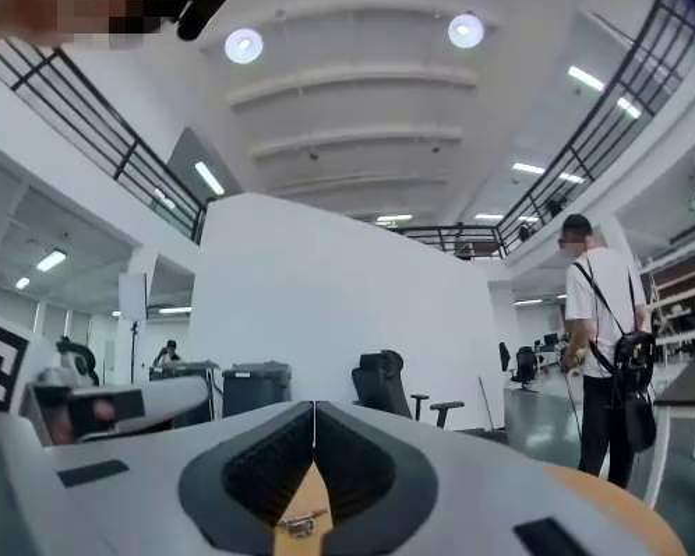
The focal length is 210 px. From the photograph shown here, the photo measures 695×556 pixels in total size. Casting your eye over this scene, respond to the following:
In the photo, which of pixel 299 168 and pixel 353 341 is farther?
pixel 299 168

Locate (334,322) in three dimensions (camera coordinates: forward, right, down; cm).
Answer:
(238.5, -14.8, 50.6)

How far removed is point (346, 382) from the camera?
2158 millimetres

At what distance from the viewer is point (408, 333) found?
7.840ft

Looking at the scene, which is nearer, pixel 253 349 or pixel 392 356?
pixel 392 356

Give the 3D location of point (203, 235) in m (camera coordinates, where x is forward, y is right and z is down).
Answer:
(2.781, -2.202, -0.701)

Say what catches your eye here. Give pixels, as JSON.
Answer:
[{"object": "clip", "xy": [297, 525]}]

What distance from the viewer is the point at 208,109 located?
9.994 ft

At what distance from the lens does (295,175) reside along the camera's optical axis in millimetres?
5638

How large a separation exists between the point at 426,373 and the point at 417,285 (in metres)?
1.043

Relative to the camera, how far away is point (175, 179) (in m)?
2.426

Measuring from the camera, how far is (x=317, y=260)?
2.643 metres

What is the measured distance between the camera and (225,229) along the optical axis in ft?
9.184

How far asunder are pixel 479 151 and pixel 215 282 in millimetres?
6390

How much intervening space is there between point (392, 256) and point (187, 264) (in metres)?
2.782

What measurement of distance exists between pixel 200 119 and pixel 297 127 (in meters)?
2.249

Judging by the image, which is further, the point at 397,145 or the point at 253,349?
the point at 397,145

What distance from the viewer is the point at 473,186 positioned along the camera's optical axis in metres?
5.231
